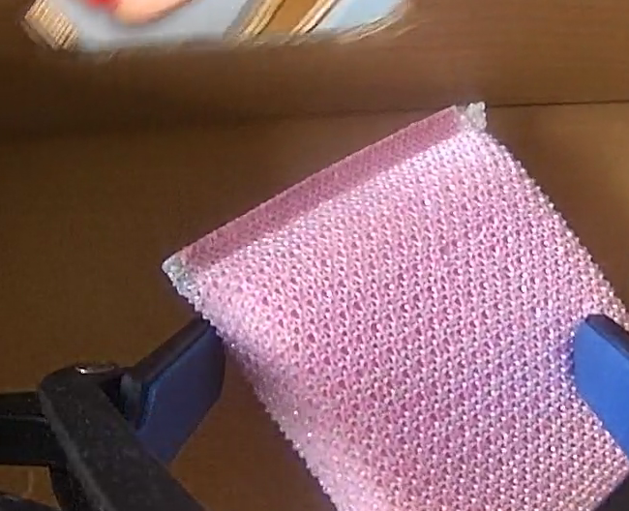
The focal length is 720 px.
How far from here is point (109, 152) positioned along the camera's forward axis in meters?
0.200

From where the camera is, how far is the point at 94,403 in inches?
3.77

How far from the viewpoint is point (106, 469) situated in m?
0.082

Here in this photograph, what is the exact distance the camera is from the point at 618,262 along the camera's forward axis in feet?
0.628

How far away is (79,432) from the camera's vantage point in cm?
8.9

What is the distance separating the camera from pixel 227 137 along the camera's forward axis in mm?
200
